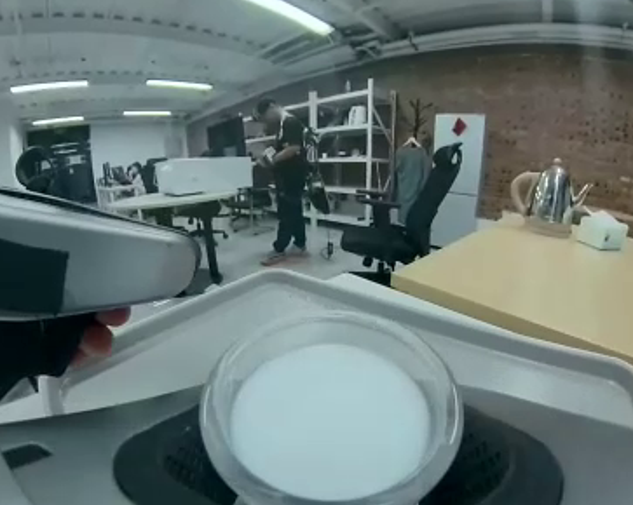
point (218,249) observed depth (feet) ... 9.9
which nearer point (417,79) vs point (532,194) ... point (532,194)
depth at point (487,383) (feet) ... 0.5
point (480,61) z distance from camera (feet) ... 7.8
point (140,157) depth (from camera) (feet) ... 18.4
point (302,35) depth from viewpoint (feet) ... 10.1
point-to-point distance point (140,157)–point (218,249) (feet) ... 15.3
